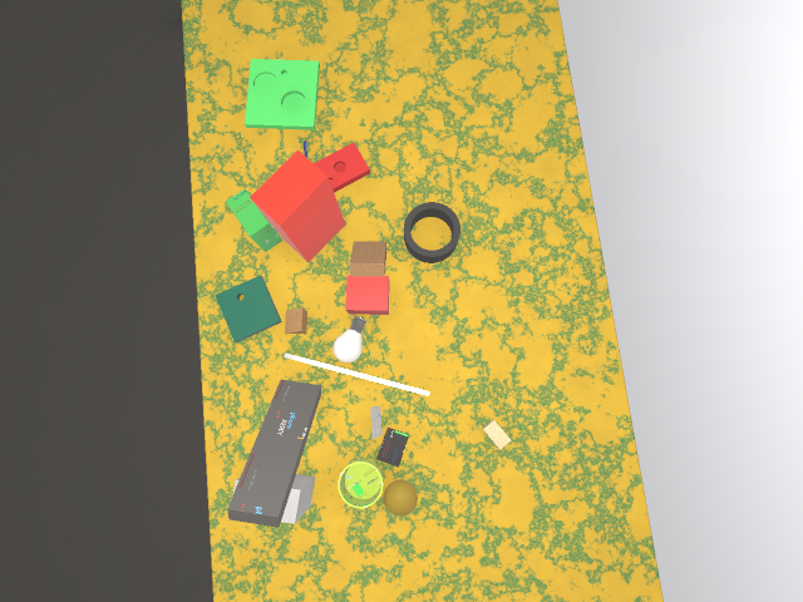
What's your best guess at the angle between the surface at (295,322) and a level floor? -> 50°
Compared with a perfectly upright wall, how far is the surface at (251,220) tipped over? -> 90°
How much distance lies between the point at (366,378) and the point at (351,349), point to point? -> 3 inches
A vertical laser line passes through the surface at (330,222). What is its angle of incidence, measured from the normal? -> 90°
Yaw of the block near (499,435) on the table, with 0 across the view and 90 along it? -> 50°
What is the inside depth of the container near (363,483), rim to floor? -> 2 inches
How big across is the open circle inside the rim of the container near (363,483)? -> 3 inches
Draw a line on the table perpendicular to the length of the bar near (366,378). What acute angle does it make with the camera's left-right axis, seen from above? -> 70°
